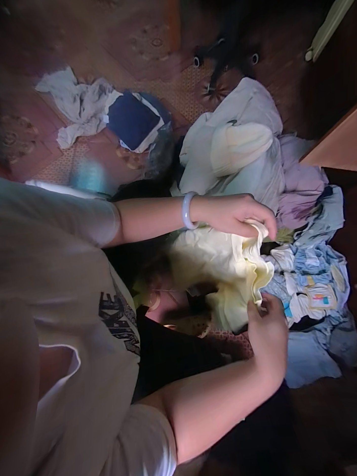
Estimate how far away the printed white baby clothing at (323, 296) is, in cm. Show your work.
Edge pixels: (307, 296), (336, 296)
Actual span ≈ 11.2 cm
Apparent span = 336 − 307 = 29 px
Focal length ≈ 170 px
Distance = focal length × actual span ÷ apparent span = 170 × 11.2 ÷ 29 = 65.7 cm
